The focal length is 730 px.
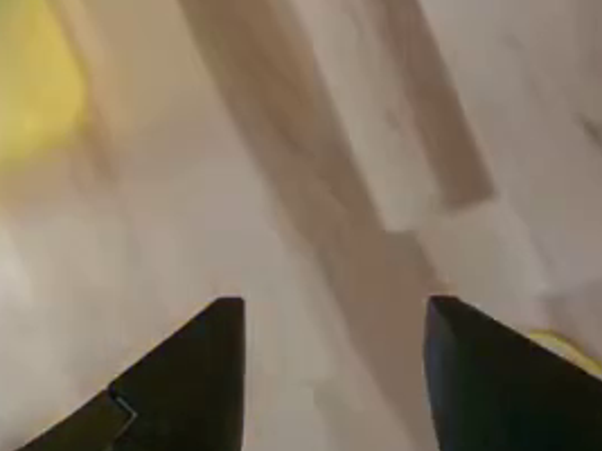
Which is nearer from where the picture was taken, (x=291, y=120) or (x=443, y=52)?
(x=443, y=52)

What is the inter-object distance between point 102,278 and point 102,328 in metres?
0.023

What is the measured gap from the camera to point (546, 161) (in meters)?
0.240

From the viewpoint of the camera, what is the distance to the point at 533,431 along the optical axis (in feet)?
0.242

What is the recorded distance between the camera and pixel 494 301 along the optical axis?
256 millimetres

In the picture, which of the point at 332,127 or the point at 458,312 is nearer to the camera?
the point at 458,312

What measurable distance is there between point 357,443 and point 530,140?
0.436ft

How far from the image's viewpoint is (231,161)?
282 mm

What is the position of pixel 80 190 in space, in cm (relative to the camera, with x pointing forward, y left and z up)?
(31.2, 9.5, 1.5)

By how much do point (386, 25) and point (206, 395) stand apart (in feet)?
0.653

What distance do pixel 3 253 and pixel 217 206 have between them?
117 mm

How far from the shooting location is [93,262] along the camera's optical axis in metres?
0.318

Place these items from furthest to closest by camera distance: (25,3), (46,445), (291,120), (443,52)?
(25,3) → (291,120) → (443,52) → (46,445)

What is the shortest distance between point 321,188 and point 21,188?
0.468ft

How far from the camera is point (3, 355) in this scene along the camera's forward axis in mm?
349

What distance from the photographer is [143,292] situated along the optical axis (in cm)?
31.1

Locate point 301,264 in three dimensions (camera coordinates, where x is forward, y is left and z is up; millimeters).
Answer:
(281, 0, -15)

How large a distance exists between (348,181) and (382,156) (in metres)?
0.016

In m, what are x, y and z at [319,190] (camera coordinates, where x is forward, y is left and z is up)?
(0.272, -0.006, 0.013)

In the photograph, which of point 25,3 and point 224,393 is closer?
point 224,393

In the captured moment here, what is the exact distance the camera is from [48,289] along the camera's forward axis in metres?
0.330

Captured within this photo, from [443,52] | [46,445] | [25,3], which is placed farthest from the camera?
[25,3]

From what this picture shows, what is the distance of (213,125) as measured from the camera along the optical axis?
282 mm
